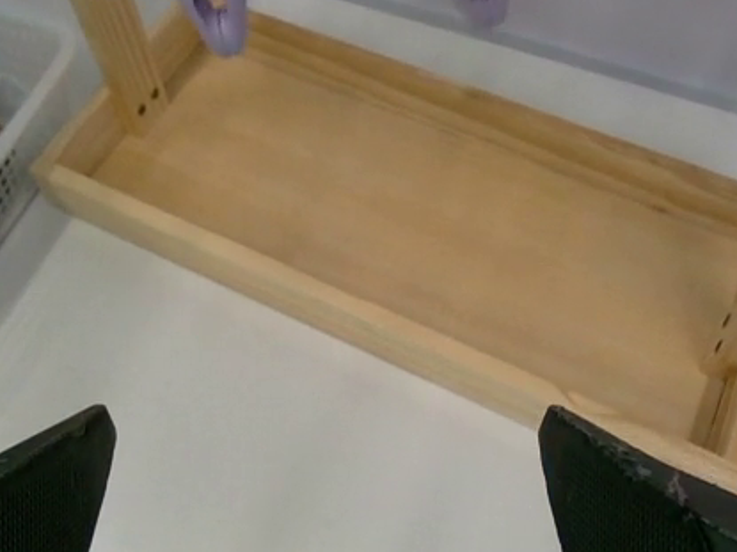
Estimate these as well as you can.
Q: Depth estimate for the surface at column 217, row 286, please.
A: 55.7 cm
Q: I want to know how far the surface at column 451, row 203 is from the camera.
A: 59.4 cm
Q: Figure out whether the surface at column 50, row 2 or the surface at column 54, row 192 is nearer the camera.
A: the surface at column 54, row 192
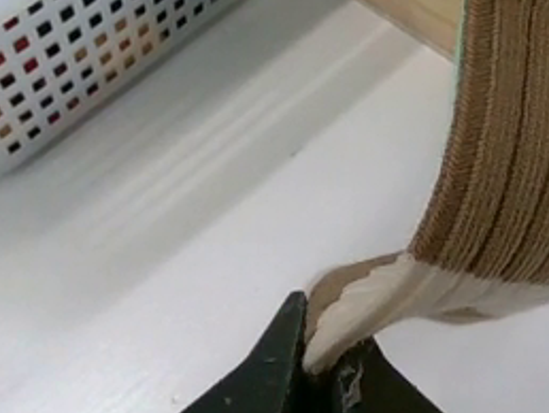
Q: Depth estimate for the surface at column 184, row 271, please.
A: 33.6 cm
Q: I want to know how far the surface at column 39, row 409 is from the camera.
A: 31.2 cm
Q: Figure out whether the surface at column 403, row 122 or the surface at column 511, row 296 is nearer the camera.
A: the surface at column 511, row 296
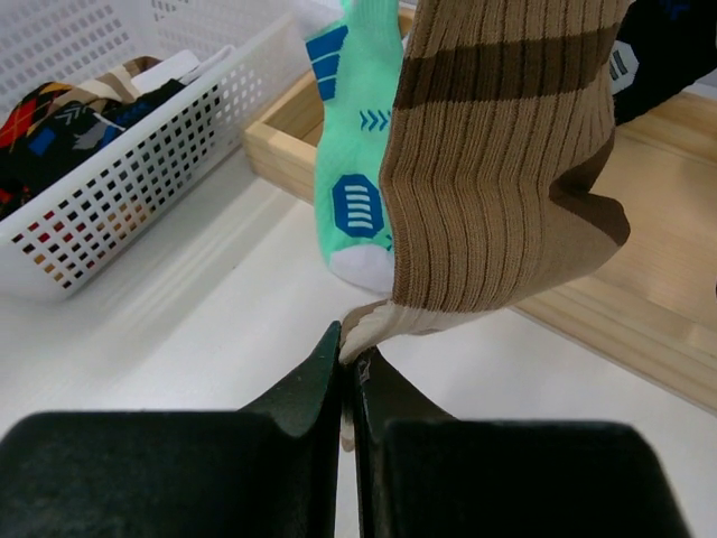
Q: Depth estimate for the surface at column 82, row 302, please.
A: 33.0 cm
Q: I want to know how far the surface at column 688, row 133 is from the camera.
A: 37.0 cm
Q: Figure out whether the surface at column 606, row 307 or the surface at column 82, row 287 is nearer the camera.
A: the surface at column 606, row 307
